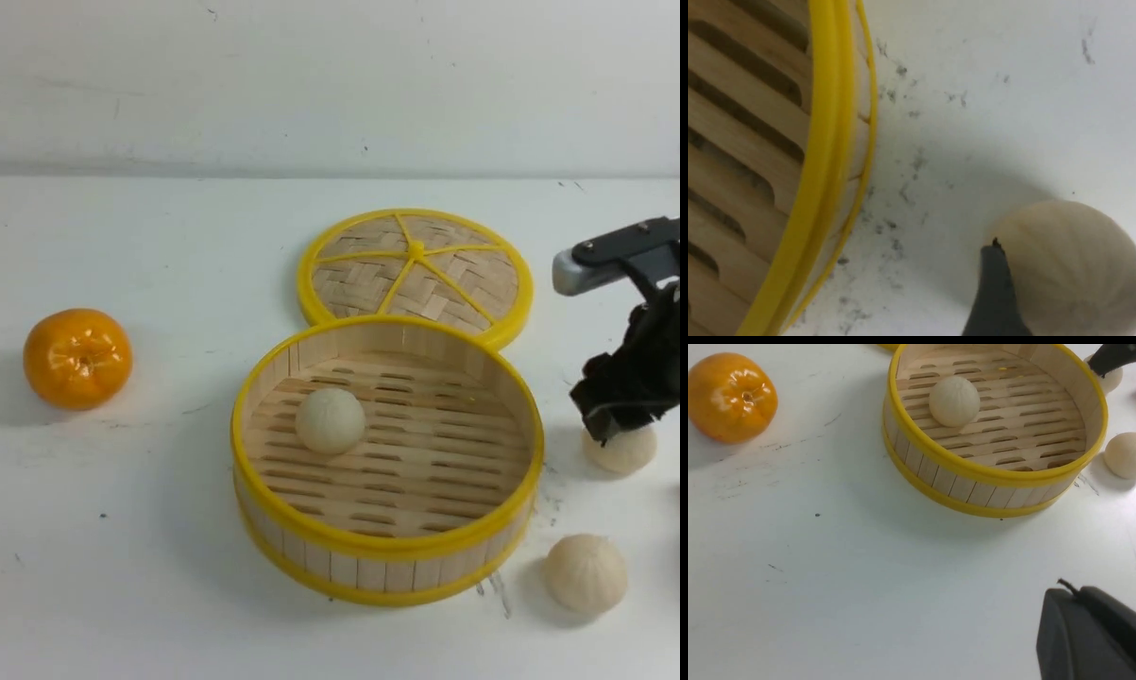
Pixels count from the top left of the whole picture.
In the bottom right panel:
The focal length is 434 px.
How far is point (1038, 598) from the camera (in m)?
0.384
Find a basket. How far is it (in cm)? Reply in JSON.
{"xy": [977, 473], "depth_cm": 36.3}
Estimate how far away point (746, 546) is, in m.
0.371
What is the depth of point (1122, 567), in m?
0.415
